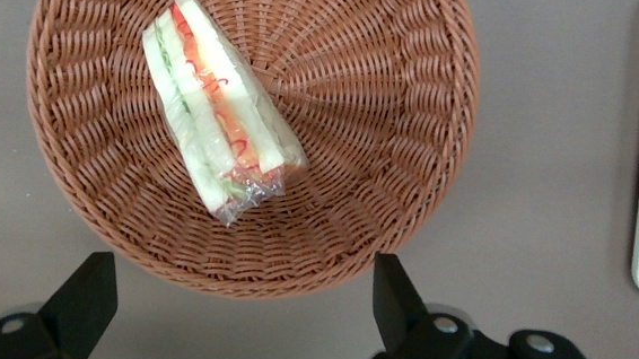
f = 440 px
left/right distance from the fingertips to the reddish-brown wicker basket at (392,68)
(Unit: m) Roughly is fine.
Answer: Roughly 0.09 m right.
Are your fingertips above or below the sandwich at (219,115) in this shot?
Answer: The fingertips appear below the sandwich at (219,115) in the shot.
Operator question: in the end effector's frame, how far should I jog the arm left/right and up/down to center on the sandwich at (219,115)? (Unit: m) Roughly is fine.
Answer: Shift 0.02 m left and 0.04 m up.
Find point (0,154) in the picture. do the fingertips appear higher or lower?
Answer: In the picture, the fingertips appear lower than point (0,154).
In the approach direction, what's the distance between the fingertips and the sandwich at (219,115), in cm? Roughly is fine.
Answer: 8 cm in the pointing direction.
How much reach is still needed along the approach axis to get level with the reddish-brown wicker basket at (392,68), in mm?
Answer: Something like 166 mm.
